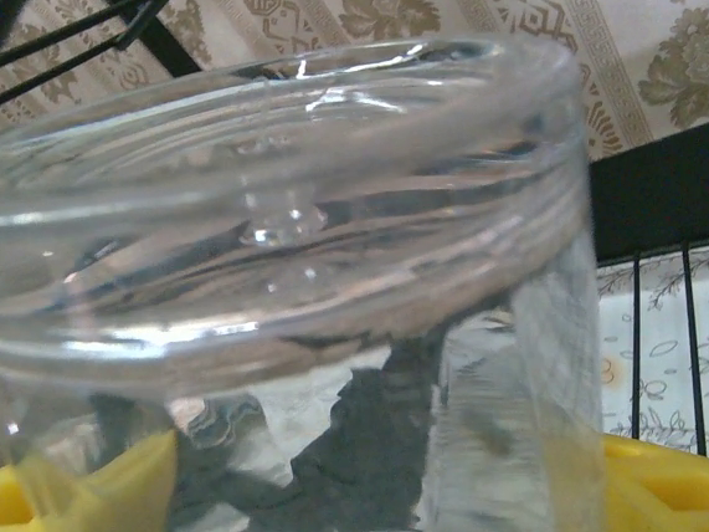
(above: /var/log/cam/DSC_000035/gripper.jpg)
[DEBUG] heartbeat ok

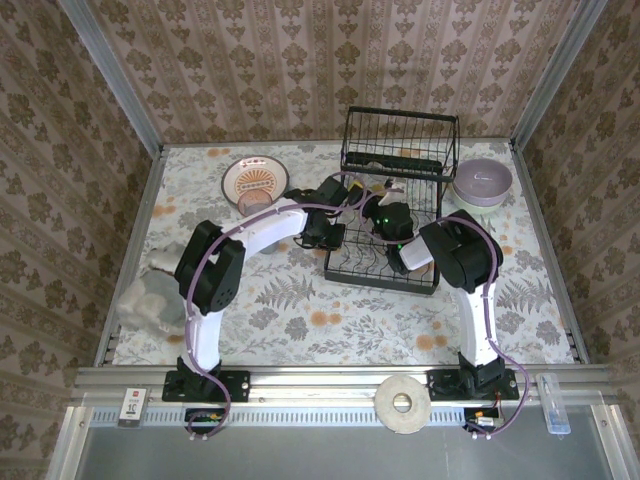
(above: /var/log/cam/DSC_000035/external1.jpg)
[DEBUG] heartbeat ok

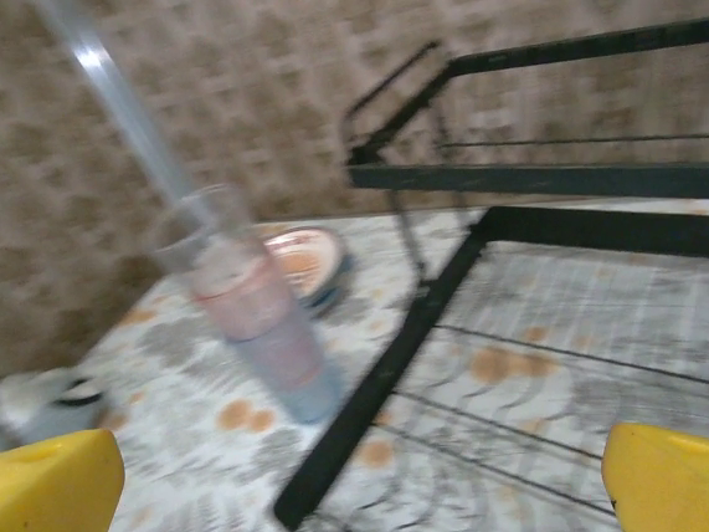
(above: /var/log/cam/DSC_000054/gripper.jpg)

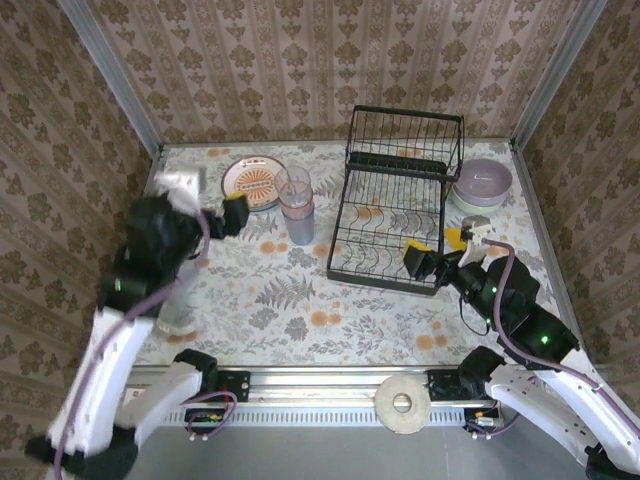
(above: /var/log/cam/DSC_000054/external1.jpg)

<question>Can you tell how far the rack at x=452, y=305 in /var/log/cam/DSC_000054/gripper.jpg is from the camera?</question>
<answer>56.3 centimetres</answer>
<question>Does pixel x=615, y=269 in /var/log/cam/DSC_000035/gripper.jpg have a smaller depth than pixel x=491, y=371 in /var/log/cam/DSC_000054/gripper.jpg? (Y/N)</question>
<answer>Y</answer>
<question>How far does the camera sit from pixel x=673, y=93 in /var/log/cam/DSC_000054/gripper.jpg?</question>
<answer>53.5 centimetres</answer>
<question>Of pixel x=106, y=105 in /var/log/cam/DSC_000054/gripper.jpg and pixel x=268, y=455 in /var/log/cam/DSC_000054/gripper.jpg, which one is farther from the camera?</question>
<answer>pixel x=106, y=105 in /var/log/cam/DSC_000054/gripper.jpg</answer>
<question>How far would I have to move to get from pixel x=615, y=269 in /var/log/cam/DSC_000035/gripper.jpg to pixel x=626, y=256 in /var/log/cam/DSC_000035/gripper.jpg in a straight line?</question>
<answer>1.0 centimetres</answer>
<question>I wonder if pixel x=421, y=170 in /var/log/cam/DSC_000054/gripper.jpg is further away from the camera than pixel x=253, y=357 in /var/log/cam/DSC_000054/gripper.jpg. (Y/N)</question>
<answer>N</answer>
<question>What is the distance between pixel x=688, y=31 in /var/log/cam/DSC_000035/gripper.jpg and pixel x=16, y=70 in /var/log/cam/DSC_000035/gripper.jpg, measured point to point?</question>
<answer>51.8 centimetres</answer>
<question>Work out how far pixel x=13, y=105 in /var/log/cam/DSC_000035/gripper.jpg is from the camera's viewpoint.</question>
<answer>45.4 centimetres</answer>
